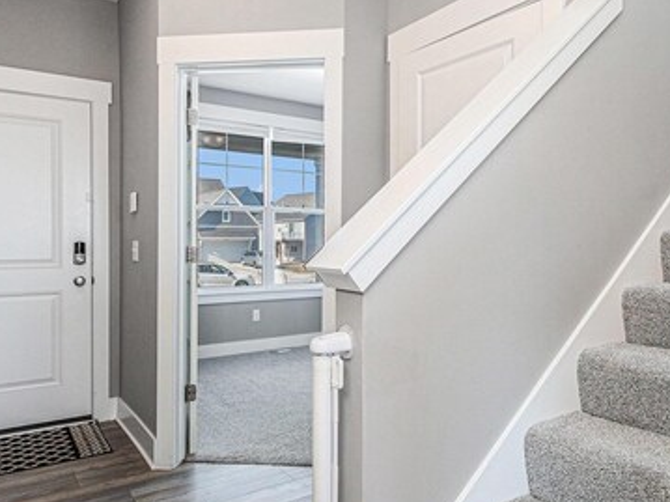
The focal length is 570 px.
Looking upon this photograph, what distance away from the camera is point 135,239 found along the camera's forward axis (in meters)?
3.29

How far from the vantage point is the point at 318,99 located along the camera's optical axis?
5.85 meters

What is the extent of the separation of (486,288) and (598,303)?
0.49m

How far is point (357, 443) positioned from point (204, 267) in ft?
15.0

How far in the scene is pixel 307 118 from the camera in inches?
237

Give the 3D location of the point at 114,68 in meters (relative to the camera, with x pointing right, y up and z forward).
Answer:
(-1.36, 1.14, 3.61)

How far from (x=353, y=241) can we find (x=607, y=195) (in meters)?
0.95

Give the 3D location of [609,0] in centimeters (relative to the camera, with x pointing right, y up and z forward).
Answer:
(85, 77, 170)

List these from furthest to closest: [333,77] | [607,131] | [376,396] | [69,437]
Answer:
[69,437]
[333,77]
[607,131]
[376,396]

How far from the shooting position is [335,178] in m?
2.71

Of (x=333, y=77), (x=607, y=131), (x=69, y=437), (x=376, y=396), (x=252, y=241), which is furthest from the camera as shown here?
(x=252, y=241)

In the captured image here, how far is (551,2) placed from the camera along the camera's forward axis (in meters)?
1.99

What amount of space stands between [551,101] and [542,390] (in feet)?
2.65

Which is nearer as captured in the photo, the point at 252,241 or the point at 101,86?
the point at 101,86

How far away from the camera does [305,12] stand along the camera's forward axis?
271 cm

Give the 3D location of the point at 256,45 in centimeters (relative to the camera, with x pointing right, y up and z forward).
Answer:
(-37, 98, 273)

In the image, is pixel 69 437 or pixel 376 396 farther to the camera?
pixel 69 437

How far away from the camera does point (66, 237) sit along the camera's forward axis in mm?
3470

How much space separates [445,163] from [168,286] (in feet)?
6.18

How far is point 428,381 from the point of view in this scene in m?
1.38

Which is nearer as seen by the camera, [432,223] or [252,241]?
[432,223]

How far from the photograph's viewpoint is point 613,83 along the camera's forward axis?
176cm

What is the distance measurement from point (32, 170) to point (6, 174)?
0.13 m
